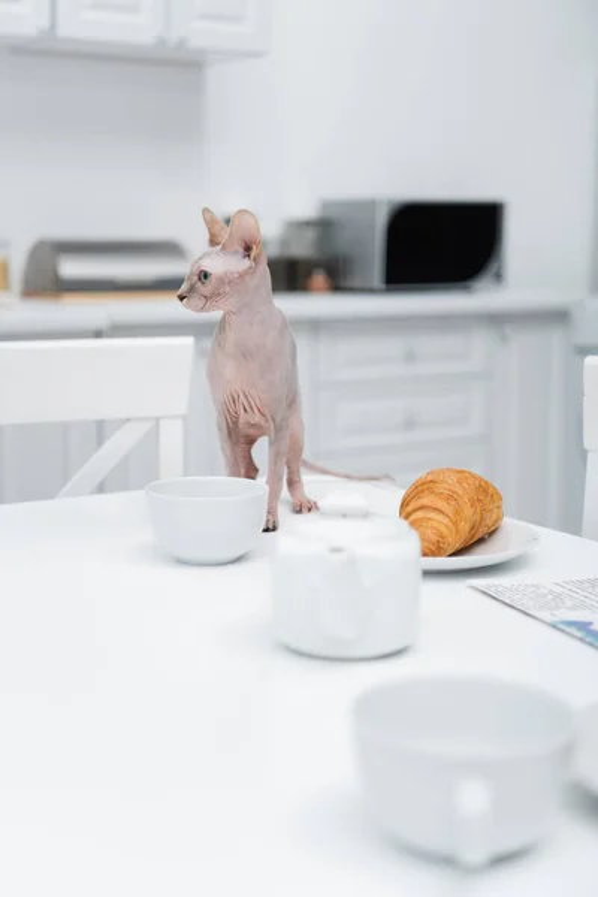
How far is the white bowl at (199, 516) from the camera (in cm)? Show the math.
Edge pixels: (149, 516), (265, 516)
True span ≈ 9.7 cm
Apparent span = 265 - 149 = 116 px
Focal length ≈ 1230 px
Depth = focal length × true span / apparent span = 1230 × 9.7 / 116 = 102.9 cm
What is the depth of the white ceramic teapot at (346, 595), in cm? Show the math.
Edge pixels: (271, 583), (421, 583)
True span ≈ 9.4 cm
Apparent span = 421 - 271 = 150 px
Depth = focal length × true span / apparent span = 1230 × 9.4 / 150 = 77.1 cm
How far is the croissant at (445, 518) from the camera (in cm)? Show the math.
Edge pixels: (399, 512), (503, 512)
True span ≈ 8.8 cm
Apparent span = 503 - 399 = 104 px
Depth = focal length × true span / apparent span = 1230 × 8.8 / 104 = 104.1 cm
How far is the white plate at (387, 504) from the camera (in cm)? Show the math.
Edge pixels: (304, 478), (534, 547)
True span ≈ 21.5 cm
Apparent span = √((534 - 304)² + (547 - 478)²) = 240 px
Depth = focal length × true span / apparent span = 1230 × 21.5 / 240 = 110.2 cm
